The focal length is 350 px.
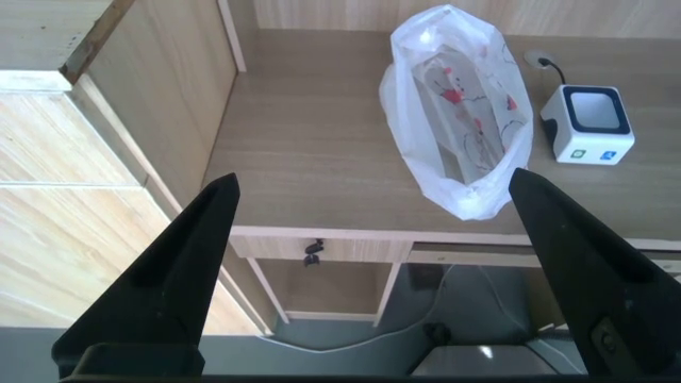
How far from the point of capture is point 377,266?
1008mm

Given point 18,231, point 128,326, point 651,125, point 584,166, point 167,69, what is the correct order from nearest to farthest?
point 128,326 < point 167,69 < point 18,231 < point 584,166 < point 651,125

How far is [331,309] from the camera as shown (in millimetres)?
1022

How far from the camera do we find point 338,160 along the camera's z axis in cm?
54.9

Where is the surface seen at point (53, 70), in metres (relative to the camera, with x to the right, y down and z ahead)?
(-0.206, -0.096, 0.260)

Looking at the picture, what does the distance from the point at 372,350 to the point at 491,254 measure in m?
0.618

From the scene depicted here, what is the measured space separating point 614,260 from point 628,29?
2.930 ft

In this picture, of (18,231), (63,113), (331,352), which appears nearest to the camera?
(63,113)

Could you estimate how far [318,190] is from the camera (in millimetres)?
517

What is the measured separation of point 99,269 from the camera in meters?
0.604

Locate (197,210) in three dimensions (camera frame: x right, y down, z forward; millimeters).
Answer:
(-39, 3, 100)

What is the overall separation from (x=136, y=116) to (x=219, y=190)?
1.000 ft

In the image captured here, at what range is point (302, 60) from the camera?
2.236ft

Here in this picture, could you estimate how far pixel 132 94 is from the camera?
34.7 cm

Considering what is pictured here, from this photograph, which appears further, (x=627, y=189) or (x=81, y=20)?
(x=627, y=189)

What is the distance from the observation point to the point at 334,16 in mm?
709

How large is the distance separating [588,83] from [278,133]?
0.580 meters

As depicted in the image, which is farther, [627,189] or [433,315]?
[433,315]

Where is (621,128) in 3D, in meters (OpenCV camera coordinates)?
(0.419, -0.107, 0.509)

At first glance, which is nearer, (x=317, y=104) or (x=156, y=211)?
(x=156, y=211)

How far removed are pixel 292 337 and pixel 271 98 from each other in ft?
2.461

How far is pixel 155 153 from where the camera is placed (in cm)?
39.5

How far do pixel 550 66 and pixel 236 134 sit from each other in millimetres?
602
